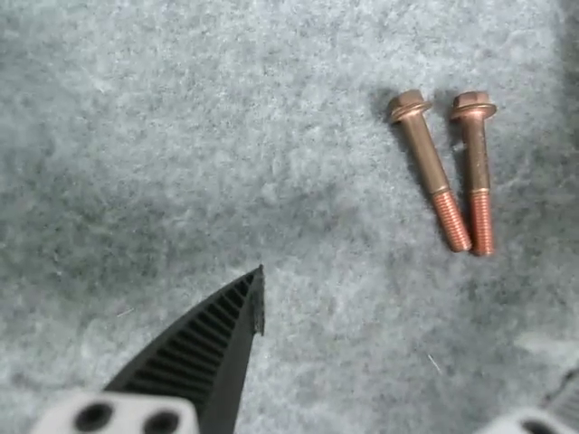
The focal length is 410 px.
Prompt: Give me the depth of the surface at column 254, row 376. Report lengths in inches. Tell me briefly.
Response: About 6.4 inches from the camera.

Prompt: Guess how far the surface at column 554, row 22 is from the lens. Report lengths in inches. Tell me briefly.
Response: Somewhere near 8.9 inches.

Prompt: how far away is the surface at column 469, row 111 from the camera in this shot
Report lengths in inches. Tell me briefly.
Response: Somewhere near 7.5 inches.

